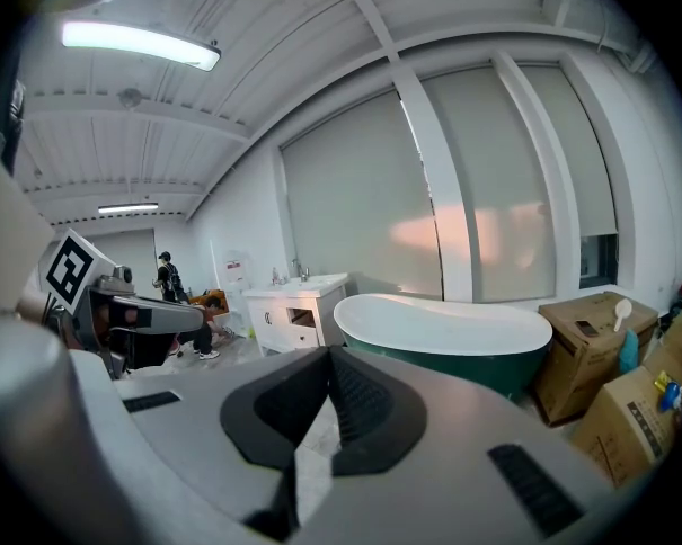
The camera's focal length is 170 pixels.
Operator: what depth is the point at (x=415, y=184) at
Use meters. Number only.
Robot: 1.27
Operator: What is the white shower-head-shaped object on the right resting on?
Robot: On a cardboard box.
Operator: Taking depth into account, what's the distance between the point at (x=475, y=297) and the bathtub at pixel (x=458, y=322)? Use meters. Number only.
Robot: 0.34
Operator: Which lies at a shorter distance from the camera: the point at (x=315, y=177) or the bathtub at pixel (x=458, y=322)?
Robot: bathtub at pixel (x=458, y=322)
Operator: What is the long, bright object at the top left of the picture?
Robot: It is a ceiling light that is switched on.
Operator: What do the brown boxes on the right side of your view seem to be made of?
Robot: Cardboard.
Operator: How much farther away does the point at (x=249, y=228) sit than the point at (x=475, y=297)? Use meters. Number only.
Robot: 1.01
